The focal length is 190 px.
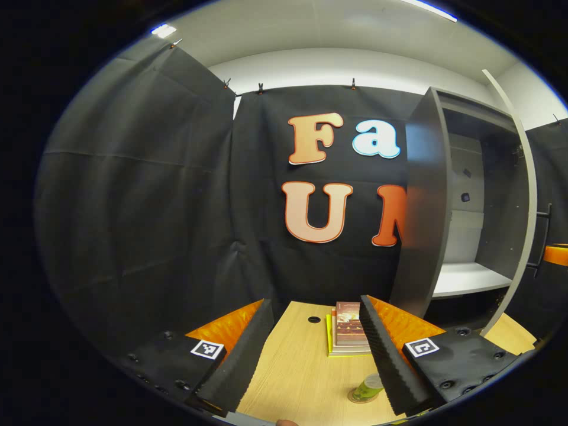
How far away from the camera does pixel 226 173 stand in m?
0.957

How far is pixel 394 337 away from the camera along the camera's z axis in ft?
0.229

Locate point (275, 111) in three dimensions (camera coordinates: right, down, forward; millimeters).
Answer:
(-75, -680, 976)

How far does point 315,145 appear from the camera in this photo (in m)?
0.891

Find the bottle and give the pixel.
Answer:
(367,388)

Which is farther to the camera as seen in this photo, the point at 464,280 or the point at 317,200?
the point at 317,200

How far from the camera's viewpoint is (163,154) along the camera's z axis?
561 millimetres

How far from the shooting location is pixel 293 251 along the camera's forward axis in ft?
3.030

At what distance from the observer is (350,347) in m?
0.422

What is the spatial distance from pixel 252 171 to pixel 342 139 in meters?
0.509

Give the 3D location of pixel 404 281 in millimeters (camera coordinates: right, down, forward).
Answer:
(413, 279, 521)

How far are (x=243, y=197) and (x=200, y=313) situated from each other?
0.678 metres

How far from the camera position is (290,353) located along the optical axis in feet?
1.541

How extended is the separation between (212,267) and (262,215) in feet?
1.302

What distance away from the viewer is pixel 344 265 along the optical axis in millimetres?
839

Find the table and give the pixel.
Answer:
[297, 367]

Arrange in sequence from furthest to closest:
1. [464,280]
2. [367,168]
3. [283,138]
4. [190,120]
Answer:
[283,138]
[367,168]
[190,120]
[464,280]

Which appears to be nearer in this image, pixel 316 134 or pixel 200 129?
pixel 200 129

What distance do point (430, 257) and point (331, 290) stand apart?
611 mm
